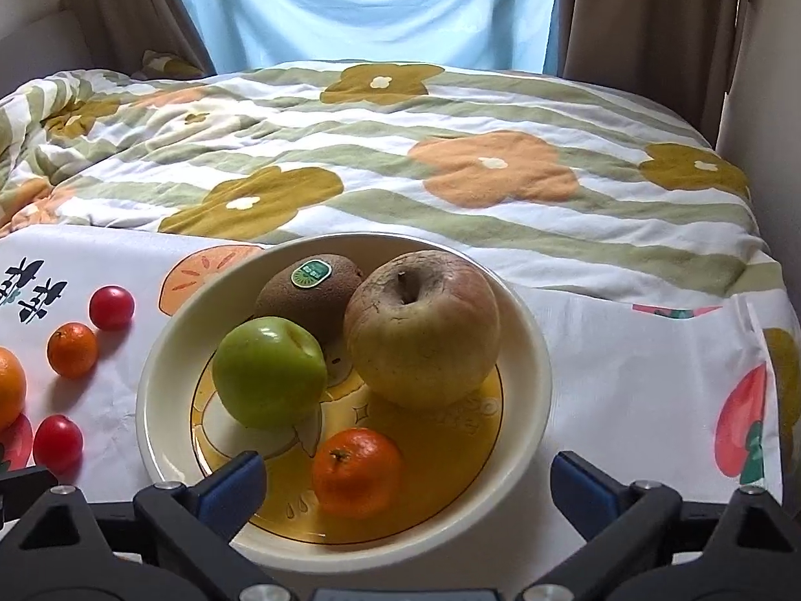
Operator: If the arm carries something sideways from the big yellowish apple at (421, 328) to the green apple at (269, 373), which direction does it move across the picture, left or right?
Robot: Left
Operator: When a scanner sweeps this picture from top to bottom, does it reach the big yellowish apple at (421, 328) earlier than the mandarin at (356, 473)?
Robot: Yes
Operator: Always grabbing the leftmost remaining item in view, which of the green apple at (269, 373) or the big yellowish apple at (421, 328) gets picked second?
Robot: The big yellowish apple
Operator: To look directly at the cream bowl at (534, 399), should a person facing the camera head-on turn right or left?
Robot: Left
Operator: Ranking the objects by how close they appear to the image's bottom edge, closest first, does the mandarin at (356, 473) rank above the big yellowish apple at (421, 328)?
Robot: Yes
